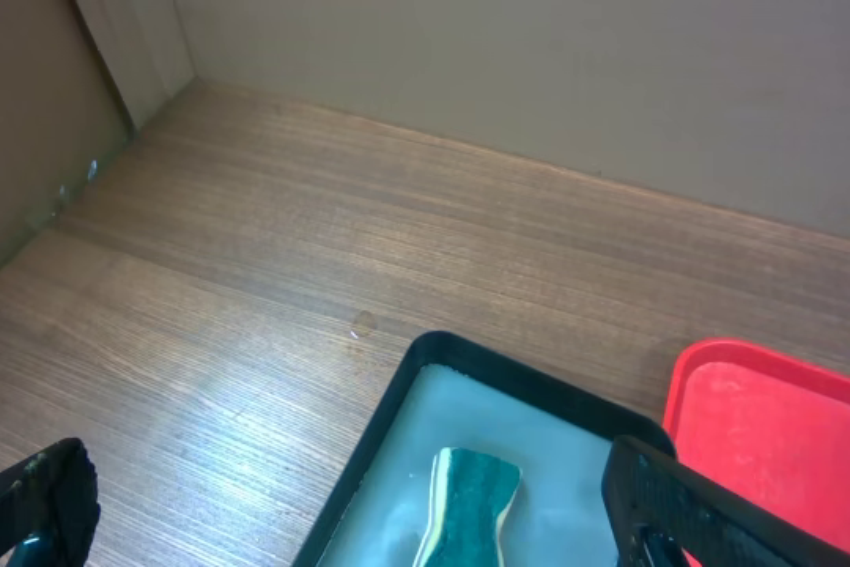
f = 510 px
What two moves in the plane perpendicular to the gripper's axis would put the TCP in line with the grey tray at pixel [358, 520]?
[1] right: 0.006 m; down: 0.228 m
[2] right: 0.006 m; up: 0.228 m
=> [1] right: 0.006 m; down: 0.228 m
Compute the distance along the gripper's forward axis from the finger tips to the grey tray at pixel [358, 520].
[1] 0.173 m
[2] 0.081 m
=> [1] 0.173 m
